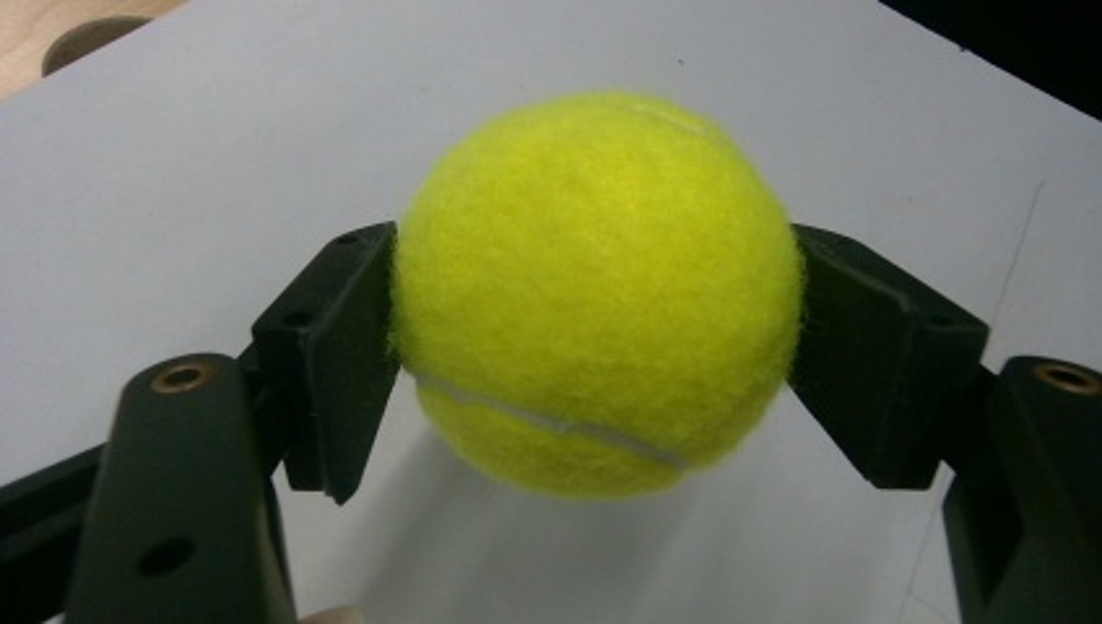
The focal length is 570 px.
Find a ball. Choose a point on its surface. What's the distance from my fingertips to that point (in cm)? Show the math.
Where the fingertips would meet: pixel (575, 287), depth ≈ 10.8 cm
Ball: pixel (599, 295), depth ≈ 8.2 cm
Ahead = object depth − fingertip depth = 8.2 − 10.8 = -2.6 cm
Right of the fingertips ≈ 0.2 cm
Down from the fingertips ≈ 0.2 cm
Total distance = √(ahead² + right² + down²) = √((-2.6)² + 0.2² + 0.2²) = 2.6 cm
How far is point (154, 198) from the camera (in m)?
0.168
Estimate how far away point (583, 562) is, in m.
0.143
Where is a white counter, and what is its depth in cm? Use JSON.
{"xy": [196, 167], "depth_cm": 17.4}
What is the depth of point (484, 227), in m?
0.087
